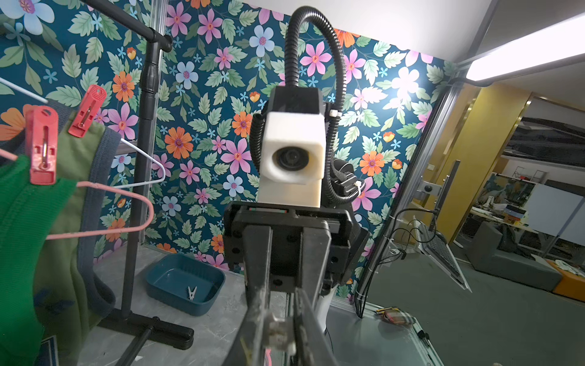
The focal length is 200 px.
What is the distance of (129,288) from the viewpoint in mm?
533

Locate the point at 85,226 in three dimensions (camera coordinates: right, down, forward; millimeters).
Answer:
(-230, 46, 237)

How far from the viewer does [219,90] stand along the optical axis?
0.76m

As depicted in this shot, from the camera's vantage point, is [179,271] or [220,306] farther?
[179,271]

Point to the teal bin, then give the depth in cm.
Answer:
(185, 281), 77.1 cm

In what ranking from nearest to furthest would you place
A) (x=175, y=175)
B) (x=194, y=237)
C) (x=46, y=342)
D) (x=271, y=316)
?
(x=271, y=316), (x=46, y=342), (x=175, y=175), (x=194, y=237)

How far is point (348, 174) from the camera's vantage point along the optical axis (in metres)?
0.28

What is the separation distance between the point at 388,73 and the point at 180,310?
100.7cm

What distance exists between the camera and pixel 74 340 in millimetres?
282

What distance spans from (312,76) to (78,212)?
2.290 feet

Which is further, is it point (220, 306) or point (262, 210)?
point (220, 306)

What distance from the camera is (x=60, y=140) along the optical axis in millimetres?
212

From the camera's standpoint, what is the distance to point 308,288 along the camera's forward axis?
4.78 inches

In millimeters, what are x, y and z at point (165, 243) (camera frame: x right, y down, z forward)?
(-556, 263, 965)

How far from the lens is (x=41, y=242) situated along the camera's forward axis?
16.4 cm

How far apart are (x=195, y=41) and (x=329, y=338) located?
1102mm

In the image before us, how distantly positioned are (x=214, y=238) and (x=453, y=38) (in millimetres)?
1117

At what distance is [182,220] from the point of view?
926 mm
